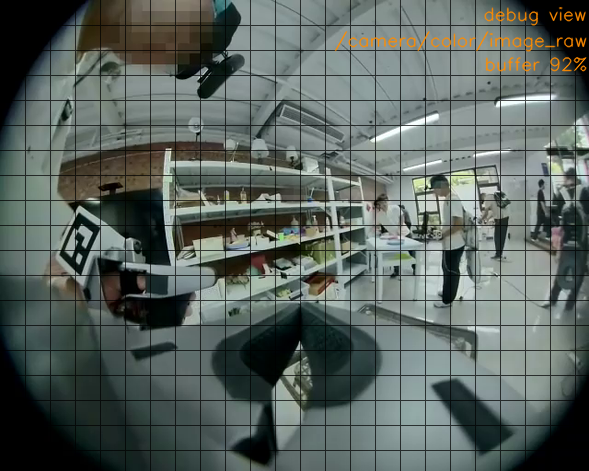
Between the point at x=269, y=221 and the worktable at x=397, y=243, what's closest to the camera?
The worktable at x=397, y=243.
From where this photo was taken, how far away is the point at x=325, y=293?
Around 1.86 meters.
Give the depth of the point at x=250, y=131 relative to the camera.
Around 1.78 meters.
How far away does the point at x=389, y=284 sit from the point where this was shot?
Around 2.05 meters.
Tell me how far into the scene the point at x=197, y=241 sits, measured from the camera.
Around 0.96 meters.
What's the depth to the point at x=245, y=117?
Around 1.63 meters.
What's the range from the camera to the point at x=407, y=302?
Around 1.50 meters.
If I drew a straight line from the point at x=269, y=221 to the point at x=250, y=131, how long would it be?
Around 1.44 meters.
